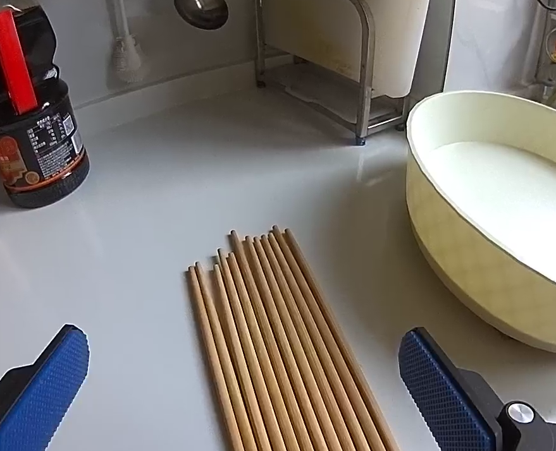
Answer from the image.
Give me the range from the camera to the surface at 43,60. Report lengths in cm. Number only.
29.1
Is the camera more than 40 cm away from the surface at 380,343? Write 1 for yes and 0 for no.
0
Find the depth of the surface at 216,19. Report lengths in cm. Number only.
40.2
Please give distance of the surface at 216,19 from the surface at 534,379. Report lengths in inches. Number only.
18.4
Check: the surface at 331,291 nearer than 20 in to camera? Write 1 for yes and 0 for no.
1
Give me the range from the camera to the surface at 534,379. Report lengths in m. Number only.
0.209
